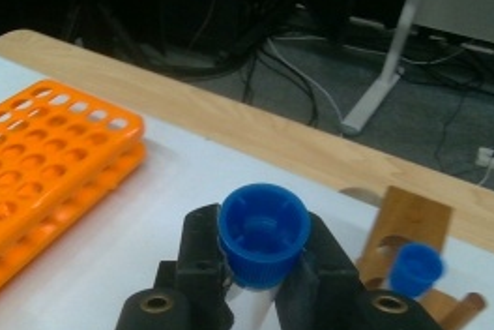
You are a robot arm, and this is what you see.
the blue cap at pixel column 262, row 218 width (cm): 1.8
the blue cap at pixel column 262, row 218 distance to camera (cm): 8.9
